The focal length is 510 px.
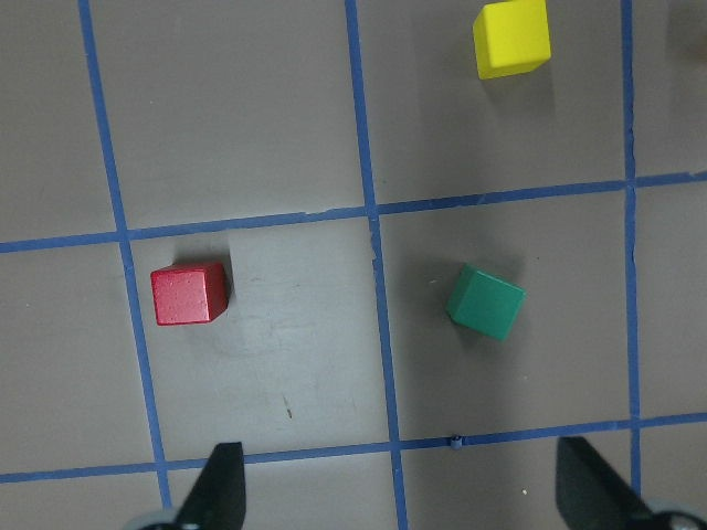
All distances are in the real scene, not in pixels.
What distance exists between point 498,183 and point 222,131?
0.26 metres

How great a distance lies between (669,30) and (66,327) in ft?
2.07

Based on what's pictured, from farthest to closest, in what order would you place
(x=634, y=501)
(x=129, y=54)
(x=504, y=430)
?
(x=504, y=430) > (x=129, y=54) > (x=634, y=501)

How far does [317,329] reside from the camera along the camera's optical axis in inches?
19.72

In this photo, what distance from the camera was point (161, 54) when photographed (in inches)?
18.28

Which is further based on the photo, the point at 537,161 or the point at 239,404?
the point at 239,404

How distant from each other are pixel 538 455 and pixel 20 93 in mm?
609

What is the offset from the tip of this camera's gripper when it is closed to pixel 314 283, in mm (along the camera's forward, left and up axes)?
(334, 55, 40)

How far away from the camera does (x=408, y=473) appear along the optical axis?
0.52 meters

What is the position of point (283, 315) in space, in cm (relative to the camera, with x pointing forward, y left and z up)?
(49.9, 7.3, -5.0)

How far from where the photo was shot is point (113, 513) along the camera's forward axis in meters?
0.53

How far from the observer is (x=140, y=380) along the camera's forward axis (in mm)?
511

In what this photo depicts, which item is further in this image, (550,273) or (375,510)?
(375,510)

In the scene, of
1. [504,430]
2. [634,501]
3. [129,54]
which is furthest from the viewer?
[504,430]

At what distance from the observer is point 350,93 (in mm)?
467

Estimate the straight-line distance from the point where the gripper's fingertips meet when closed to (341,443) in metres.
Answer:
0.38

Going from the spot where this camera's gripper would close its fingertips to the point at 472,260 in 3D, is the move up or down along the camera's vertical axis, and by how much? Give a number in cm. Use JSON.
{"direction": "up", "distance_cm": 6.2}

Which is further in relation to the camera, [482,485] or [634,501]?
[482,485]

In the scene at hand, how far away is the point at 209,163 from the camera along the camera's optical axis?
0.48 m

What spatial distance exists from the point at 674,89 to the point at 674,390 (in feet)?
0.94

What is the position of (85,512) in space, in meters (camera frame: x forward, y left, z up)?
(0.534, 0.286, -0.261)

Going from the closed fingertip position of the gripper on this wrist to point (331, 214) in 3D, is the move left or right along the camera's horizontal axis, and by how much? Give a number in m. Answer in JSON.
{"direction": "left", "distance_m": 0.037}

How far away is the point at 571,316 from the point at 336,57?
330 mm

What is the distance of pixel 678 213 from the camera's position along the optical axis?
1.570 ft

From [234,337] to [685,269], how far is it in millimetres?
440

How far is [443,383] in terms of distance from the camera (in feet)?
1.66

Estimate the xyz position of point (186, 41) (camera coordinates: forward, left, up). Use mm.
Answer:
(462, 156, 202)
